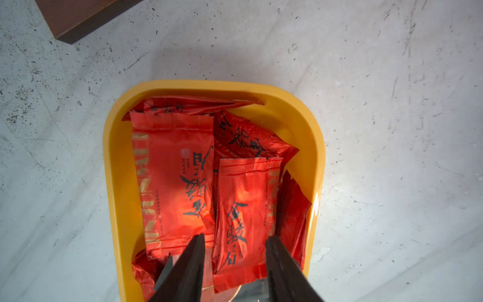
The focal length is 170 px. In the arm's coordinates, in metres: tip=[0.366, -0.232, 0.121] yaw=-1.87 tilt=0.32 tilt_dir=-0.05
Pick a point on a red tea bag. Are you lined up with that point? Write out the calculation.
Red tea bag: at (294, 204)
Spot straight below the gripper: (241, 212)
Offset right in the picture ~ 0.042 m
Offset up in the picture ~ 0.000 m
Picture right, in the arm's axes = (cos(yaw), sin(yaw)) = (cos(-1.87), sin(-1.87)) = (-0.295, -0.956)
Picture up, in the arm's axes = (-sin(yaw), cos(yaw)) = (0.956, -0.295)
Move = offset right * picture right + offset up * picture up = 0.042 * (-0.295, -0.956) + 0.000 * (0.956, -0.295) = (-0.012, -0.040) m
New position = tip + move = (0.366, -0.232) + (-0.012, -0.040) = (0.354, -0.272) m
Distance to move = sqrt((-0.012)**2 + (-0.040)**2) = 0.042 m
Lined up (within 0.02 m)? 0.042 >= 0.02, so no
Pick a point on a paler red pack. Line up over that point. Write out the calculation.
Paler red pack: at (249, 176)
Spot straight below the gripper: (241, 212)
Offset right in the picture ~ 0.005 m
Offset up in the picture ~ 0.025 m
Picture right, in the arm's axes = (cos(yaw), sin(yaw)) = (cos(-1.87), sin(-1.87)) = (-0.295, -0.956)
Picture up, in the arm's axes = (-sin(yaw), cos(yaw)) = (0.956, -0.295)
Move = offset right * picture right + offset up * picture up = 0.005 * (-0.295, -0.956) + 0.025 * (0.956, -0.295) = (0.022, -0.012) m
New position = tip + move = (0.366, -0.232) + (0.022, -0.012) = (0.388, -0.244) m
Distance to move = sqrt(0.022**2 + (-0.012)**2) = 0.025 m
Already lined up (within 0.02 m)? 0.025 >= 0.02, so no
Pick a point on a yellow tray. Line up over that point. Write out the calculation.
Yellow tray: at (306, 133)
Spot straight below the gripper: (241, 212)
Offset right in the picture ~ 0.047 m
Offset up in the picture ~ 0.054 m
Picture right, in the arm's axes = (cos(yaw), sin(yaw)) = (cos(-1.87), sin(-1.87)) = (-0.295, -0.956)
Picture up, in the arm's axes = (-sin(yaw), cos(yaw)) = (0.956, -0.295)
Move = offset right * picture right + offset up * picture up = 0.047 * (-0.295, -0.956) + 0.054 * (0.956, -0.295) = (0.038, -0.061) m
New position = tip + move = (0.366, -0.232) + (0.038, -0.061) = (0.404, -0.293) m
Distance to move = sqrt(0.038**2 + (-0.061)**2) = 0.072 m
Already lined up (within 0.02 m)? 0.072 >= 0.02, so no
